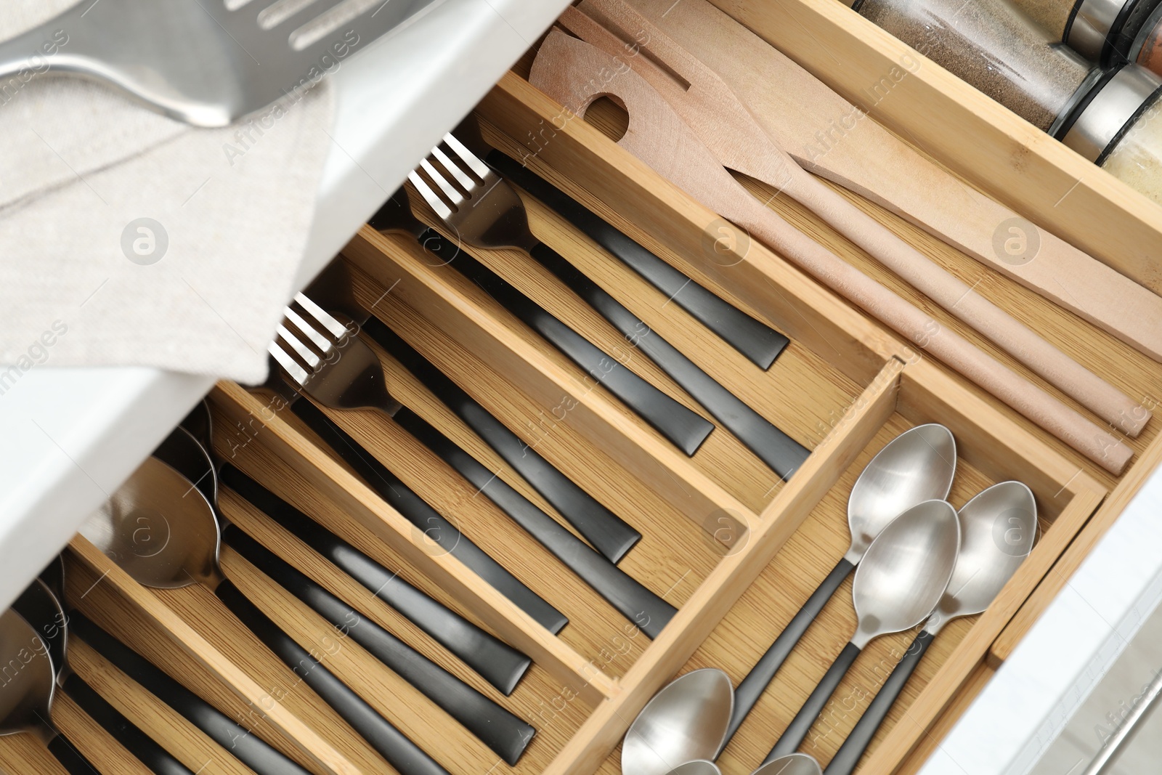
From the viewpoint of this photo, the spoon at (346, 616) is 48.6 cm away.
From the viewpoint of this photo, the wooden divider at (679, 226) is 50.1 cm away.
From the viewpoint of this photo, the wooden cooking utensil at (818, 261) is 49.3 cm away.
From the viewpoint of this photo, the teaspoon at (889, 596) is 46.8 cm away.
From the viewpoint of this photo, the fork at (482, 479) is 49.8 cm away.
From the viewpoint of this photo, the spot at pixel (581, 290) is 51.3 cm away.
